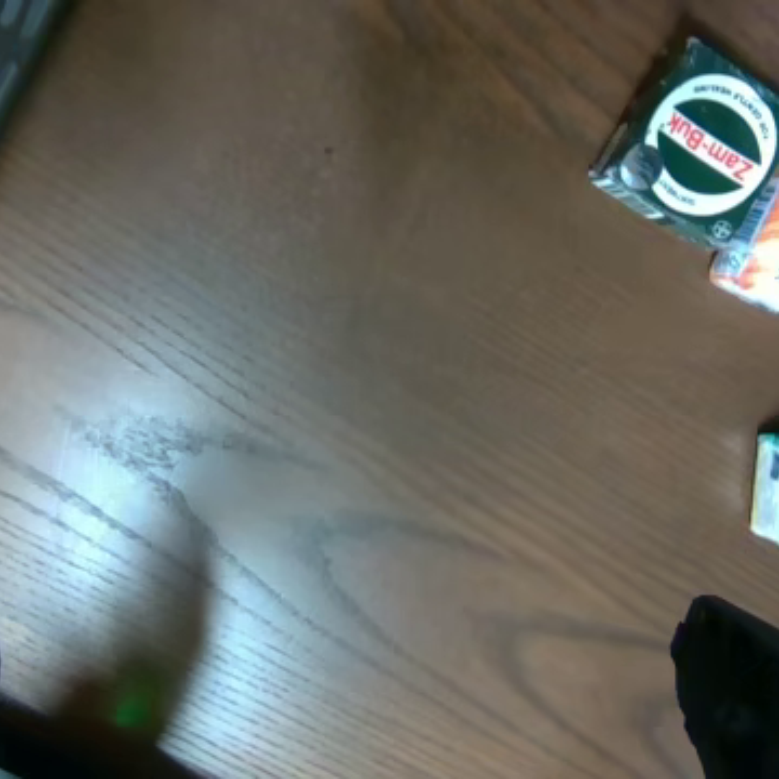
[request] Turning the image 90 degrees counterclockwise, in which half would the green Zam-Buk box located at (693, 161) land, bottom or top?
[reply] top
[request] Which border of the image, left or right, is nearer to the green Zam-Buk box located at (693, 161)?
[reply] right
